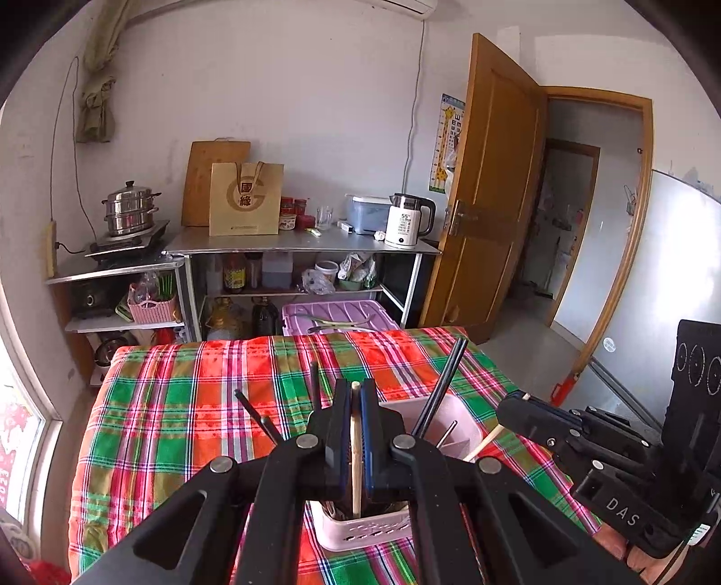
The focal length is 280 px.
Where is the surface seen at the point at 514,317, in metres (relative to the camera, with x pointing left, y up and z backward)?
(-1.617, -0.028, -2.519)

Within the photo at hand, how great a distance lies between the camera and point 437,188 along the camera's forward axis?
159.6 cm

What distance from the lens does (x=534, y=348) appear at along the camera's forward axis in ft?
6.735

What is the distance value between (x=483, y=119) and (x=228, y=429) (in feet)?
4.976

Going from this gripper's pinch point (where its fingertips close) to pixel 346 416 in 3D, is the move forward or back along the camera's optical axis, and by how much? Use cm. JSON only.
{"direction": "back", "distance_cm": 3.5}

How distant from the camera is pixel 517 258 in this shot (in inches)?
65.78

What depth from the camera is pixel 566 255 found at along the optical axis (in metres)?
2.994

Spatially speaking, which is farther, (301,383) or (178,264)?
(178,264)

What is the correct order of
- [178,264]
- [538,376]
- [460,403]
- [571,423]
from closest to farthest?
[571,423]
[460,403]
[178,264]
[538,376]

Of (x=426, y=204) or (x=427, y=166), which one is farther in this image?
(x=427, y=166)

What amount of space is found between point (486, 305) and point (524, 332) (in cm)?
90.6

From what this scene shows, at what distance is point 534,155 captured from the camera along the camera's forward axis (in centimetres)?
126.9

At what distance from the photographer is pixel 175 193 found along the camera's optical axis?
1077 millimetres

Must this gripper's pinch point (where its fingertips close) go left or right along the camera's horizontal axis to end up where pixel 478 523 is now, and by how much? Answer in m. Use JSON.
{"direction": "right", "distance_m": 0.033}

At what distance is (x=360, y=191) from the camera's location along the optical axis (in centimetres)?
144.7

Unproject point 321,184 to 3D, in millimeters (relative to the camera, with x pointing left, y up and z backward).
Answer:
(188, 697, -1356)

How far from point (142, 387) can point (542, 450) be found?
2.185ft

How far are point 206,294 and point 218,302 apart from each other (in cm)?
9.7

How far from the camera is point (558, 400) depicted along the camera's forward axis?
46.88 inches

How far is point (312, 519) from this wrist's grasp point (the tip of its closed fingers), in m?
0.228

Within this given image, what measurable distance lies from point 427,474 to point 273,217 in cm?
121.3

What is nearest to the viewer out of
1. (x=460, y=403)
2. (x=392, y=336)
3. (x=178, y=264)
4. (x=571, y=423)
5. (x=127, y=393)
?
(x=571, y=423)

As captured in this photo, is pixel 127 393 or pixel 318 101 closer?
pixel 127 393

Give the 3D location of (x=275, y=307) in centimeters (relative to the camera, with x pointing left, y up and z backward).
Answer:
(45.2, 4.2, -148.2)

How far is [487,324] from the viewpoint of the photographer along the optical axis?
73.74 inches

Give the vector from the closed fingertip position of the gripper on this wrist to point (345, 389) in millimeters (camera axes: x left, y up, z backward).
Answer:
(4, 4, 18)

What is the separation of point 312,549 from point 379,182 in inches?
63.35
